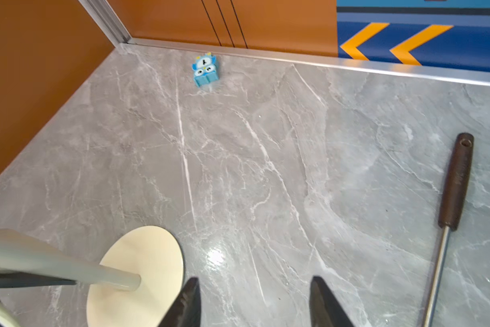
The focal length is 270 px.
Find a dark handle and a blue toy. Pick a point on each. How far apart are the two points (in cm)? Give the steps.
Dark handle: at (457, 180), depth ≈ 29.9 cm
Blue toy: at (206, 75), depth ≈ 53.8 cm
Offset across the image ≈ 36.1 cm
Depth offset = 53.8 - 29.9 = 23.9 cm
Straight-line distance = sqrt(offset across the image^2 + depth offset^2) = sqrt(36.1^2 + 23.9^2) = 43.3 cm
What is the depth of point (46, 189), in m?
0.51
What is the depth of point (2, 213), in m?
0.50
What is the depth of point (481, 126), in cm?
34.6
